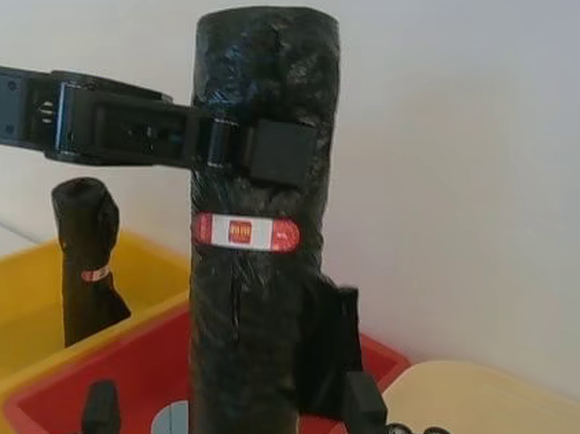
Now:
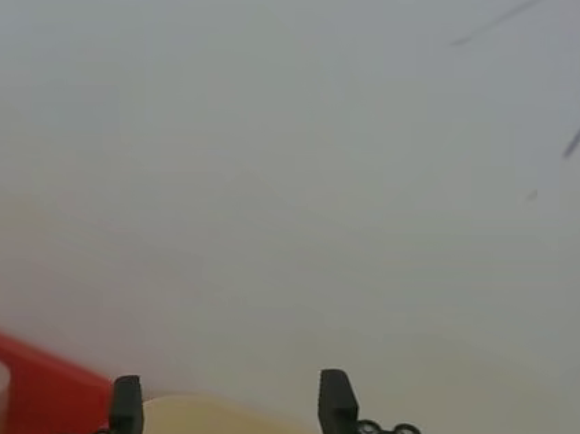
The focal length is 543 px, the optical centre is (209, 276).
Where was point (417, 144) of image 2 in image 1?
out of view
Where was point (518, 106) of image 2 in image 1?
out of view
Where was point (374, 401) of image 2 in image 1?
out of view
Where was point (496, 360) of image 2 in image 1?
out of view
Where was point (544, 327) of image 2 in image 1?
out of view
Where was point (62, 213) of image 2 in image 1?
[342, 184]
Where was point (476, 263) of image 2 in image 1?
out of view
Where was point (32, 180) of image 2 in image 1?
hidden
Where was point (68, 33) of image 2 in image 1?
[359, 9]
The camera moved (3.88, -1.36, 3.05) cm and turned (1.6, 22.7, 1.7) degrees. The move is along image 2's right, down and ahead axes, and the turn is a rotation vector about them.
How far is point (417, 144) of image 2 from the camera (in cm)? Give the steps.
In image 1: out of view, so can't triangulate
Estimated depth ~ 30.6 cm
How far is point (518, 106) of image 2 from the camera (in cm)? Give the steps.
In image 1: out of view, so can't triangulate
Estimated depth ~ 28.3 cm
